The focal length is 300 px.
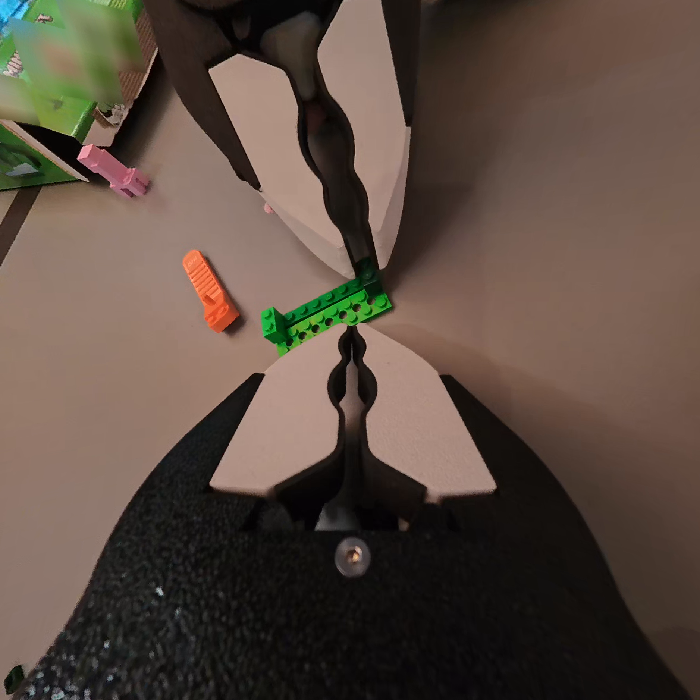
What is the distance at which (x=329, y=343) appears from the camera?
11.0 centimetres

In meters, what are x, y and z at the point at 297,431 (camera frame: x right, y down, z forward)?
(-0.014, 0.021, 0.077)

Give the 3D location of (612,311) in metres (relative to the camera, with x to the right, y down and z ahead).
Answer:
(0.103, -0.015, 0.118)

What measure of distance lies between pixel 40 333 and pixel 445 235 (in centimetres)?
31.5

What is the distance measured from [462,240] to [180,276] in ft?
0.601

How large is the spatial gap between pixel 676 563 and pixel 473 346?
0.297ft

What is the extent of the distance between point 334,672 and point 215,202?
252mm

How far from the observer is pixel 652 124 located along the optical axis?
0.134 m

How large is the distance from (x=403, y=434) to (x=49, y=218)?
1.341 ft

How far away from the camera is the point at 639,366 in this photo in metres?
0.110

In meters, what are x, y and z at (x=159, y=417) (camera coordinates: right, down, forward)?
(-0.113, 0.040, 0.177)

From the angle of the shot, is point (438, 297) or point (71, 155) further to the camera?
point (71, 155)

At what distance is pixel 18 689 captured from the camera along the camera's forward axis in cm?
15.2

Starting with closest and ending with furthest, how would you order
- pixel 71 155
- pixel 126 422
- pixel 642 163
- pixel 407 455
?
pixel 407 455
pixel 642 163
pixel 126 422
pixel 71 155

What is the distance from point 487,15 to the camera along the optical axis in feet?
0.605

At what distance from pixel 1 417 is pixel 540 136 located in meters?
0.399

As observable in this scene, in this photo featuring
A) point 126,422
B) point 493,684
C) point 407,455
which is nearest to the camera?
point 493,684

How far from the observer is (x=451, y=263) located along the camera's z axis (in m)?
0.146

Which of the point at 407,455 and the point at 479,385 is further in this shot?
the point at 479,385

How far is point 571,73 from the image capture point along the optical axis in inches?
6.06

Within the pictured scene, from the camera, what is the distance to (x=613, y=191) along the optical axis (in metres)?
0.131

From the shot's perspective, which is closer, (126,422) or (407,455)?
(407,455)

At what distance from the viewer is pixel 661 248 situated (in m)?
0.119
